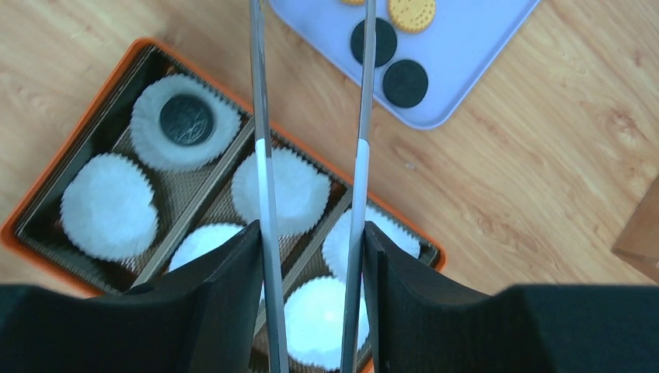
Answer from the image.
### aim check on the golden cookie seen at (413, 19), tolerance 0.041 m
No.

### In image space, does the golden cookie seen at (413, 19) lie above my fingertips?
Yes.

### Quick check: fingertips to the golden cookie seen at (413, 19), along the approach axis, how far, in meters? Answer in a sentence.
The axial distance from the jaws to the golden cookie seen at (413, 19) is 0.254 m.

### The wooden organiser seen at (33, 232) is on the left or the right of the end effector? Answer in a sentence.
To bring the tool in line with the wooden organiser seen at (33, 232), nudge it left.

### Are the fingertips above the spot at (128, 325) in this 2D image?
Yes.

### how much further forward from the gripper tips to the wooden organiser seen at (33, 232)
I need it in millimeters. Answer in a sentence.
Counting only the direction the gripper points, the wooden organiser seen at (33, 232) is ahead of the jaw tips by 63 mm.

